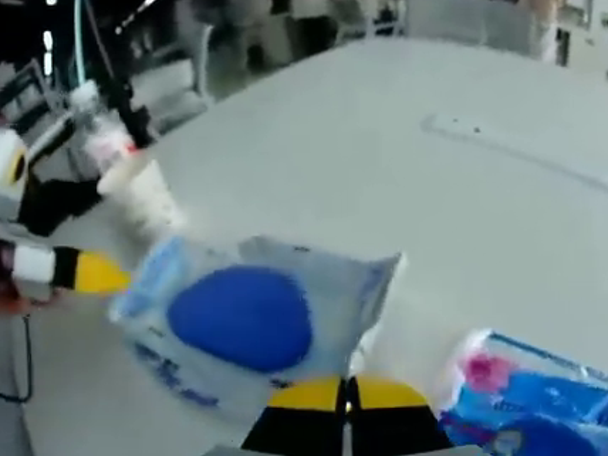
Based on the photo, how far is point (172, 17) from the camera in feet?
10.12

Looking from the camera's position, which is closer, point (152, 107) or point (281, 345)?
point (281, 345)

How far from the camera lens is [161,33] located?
10.275 feet

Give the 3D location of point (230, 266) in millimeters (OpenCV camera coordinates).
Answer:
(-56, 29, 225)

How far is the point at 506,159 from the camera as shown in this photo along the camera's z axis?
10.16 inches

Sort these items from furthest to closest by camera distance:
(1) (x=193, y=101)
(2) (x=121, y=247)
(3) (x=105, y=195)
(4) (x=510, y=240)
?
(1) (x=193, y=101)
(2) (x=121, y=247)
(3) (x=105, y=195)
(4) (x=510, y=240)

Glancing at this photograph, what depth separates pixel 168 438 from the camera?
14.6 centimetres

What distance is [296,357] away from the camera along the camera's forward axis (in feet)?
0.54

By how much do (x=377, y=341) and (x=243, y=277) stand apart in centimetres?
10.3

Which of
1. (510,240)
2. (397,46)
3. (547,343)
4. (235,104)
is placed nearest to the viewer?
(547,343)

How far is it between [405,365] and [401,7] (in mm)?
3707

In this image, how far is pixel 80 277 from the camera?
0.16m

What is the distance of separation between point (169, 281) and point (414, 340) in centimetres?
18.5

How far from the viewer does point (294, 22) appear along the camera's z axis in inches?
111.18

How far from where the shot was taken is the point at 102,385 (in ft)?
0.59

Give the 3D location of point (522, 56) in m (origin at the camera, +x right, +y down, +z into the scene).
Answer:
(0.566, -0.479, 0.553)

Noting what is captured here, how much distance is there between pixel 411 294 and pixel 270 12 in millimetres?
4242

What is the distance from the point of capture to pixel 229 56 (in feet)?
12.30

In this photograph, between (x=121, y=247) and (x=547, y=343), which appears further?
(x=121, y=247)

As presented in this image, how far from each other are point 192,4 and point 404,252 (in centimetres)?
454.7

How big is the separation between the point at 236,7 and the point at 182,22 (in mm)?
767

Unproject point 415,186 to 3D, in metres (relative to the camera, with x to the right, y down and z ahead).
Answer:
(0.100, -0.038, 0.257)

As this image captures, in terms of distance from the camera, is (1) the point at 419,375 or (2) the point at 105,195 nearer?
(1) the point at 419,375
